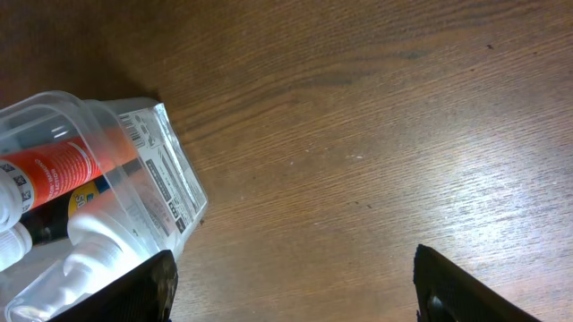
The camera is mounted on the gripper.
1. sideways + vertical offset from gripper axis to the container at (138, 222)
Left 8.6 cm, down 3.2 cm
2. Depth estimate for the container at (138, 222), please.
16.9 cm
